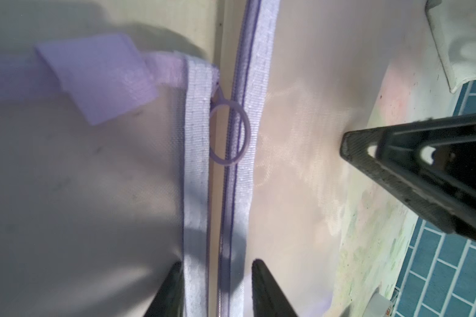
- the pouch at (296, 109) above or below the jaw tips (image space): above
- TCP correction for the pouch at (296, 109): 4.1 centimetres right / 5.6 centimetres up
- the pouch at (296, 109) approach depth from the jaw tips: 4.1 centimetres
